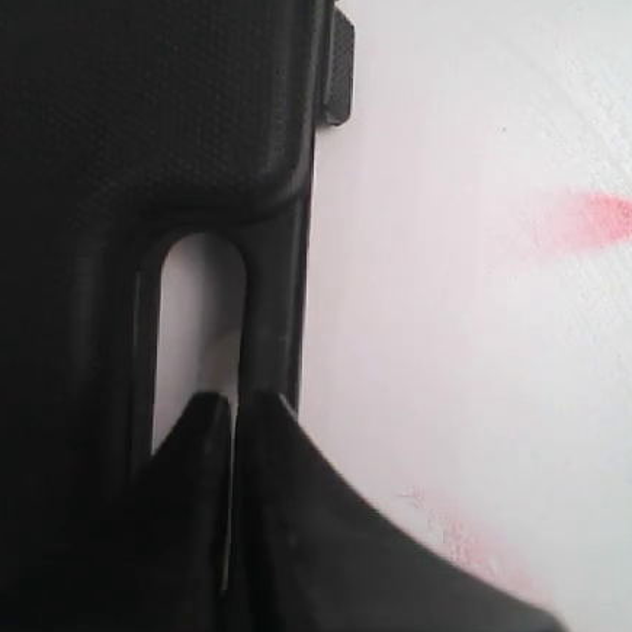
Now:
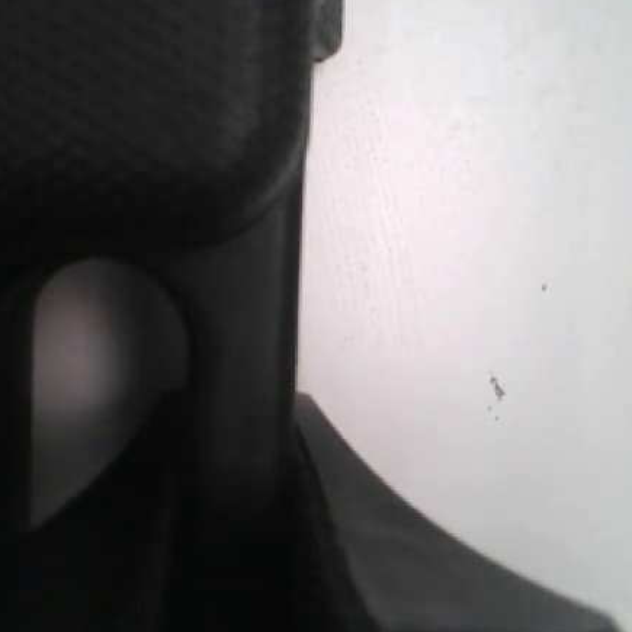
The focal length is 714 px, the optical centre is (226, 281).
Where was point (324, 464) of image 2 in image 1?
on the gripper
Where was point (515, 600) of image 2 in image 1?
on the gripper
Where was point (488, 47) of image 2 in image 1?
out of view
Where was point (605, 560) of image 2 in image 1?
out of view
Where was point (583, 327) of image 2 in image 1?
out of view
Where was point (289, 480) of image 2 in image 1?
on the gripper
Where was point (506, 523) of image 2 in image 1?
out of view
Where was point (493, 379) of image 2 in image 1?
out of view
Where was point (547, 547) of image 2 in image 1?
out of view
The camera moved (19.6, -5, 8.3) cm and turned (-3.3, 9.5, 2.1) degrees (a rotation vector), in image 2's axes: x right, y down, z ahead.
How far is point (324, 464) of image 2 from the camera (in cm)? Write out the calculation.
Match in image 1: it moves with the camera, so can't triangulate
Depth ≈ 9.2 cm
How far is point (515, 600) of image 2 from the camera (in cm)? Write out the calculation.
Match in image 1: it moves with the camera, so can't triangulate
Depth ≈ 6.0 cm
